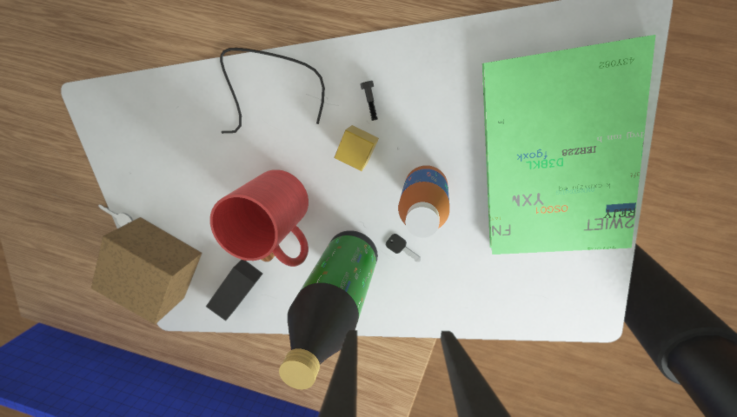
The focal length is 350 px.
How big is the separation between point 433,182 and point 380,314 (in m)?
0.232

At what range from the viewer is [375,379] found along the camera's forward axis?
541 millimetres

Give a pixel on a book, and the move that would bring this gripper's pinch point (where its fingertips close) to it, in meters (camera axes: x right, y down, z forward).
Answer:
[566,146], offset (0.188, -0.103, 0.238)

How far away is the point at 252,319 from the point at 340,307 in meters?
0.279

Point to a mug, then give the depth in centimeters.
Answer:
(254,224), 43.9 centimeters

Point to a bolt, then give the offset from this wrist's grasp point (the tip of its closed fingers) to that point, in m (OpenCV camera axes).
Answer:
[369,98], offset (-0.009, -0.158, 0.263)

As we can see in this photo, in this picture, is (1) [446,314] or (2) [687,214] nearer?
(1) [446,314]

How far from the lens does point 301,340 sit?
11.70 inches

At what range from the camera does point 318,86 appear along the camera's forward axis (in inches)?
15.39

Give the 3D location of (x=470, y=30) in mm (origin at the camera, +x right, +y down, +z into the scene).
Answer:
(100, -175, 344)

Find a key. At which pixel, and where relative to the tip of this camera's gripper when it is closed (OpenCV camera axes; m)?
[401, 247], offset (0.031, 0.008, 0.330)

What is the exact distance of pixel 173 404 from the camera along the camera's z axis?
23.73 inches

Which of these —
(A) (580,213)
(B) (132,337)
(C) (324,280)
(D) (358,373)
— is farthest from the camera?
(B) (132,337)

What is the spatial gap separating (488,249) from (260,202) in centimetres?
27.1

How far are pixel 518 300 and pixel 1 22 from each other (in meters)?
0.734

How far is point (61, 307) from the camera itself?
616 mm

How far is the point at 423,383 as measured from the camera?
134.0 cm

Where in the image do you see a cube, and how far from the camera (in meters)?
(355, 148), 0.374 meters

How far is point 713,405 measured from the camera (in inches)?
13.53

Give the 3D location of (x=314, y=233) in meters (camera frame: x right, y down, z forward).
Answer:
(-0.072, 0.033, 0.462)

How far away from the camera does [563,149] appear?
0.352 m

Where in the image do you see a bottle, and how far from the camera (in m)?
(424,201), 0.323 m

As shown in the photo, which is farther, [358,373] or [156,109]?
[358,373]
